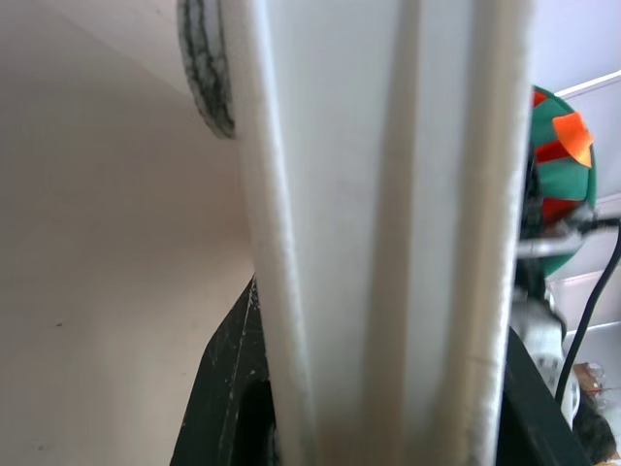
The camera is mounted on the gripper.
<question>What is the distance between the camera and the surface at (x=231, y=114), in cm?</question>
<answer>6</answer>
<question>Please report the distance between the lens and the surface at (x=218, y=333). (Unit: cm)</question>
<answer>7</answer>
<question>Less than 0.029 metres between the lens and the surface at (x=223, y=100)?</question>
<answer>No</answer>
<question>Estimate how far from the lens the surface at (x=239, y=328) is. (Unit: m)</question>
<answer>0.07</answer>
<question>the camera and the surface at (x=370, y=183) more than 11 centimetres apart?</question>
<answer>No</answer>
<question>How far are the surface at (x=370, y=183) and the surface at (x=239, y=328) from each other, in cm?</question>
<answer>4</answer>
